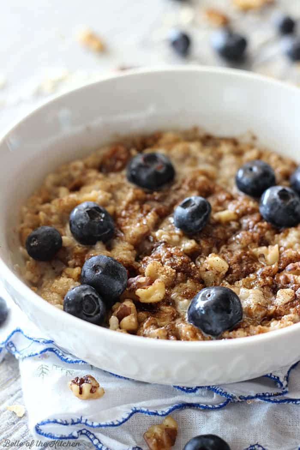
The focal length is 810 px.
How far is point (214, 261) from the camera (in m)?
0.271
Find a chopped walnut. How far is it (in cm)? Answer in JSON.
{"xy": [85, 388], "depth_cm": 26.1}
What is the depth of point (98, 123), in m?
0.329
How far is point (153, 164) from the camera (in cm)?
30.5
